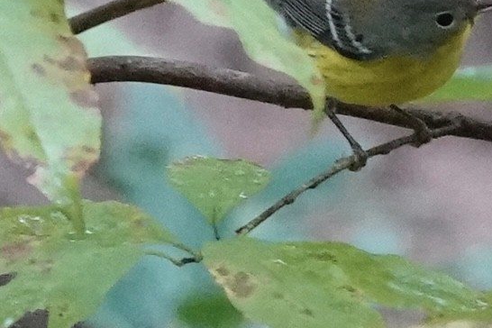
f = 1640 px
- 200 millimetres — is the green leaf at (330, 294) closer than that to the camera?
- No.
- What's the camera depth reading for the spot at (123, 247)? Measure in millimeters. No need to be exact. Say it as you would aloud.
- Five hundred twenty-seven millimetres.
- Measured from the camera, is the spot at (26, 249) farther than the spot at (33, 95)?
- Yes.
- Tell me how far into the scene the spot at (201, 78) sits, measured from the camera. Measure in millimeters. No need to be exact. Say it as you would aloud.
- Six hundred eighty-five millimetres.
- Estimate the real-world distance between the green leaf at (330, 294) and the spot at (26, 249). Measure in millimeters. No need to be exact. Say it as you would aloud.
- One hundred four millimetres.
